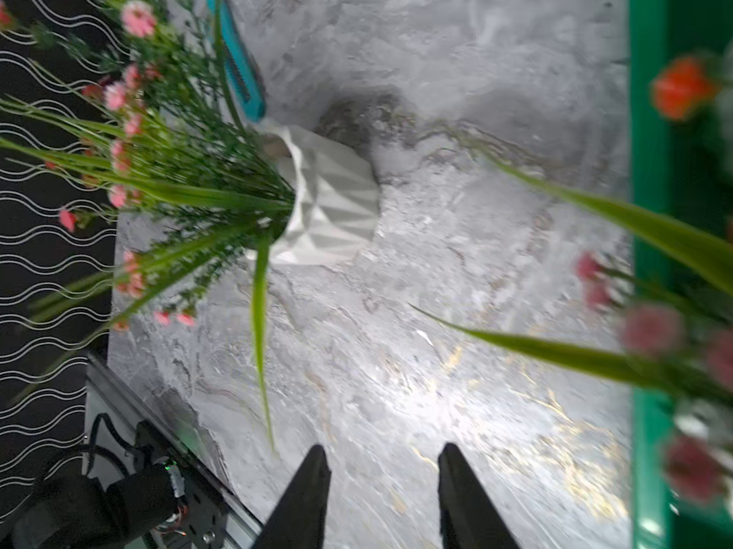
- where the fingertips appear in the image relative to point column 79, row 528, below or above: above
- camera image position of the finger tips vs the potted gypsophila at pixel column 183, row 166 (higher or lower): lower
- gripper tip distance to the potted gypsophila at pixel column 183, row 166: 7 inches
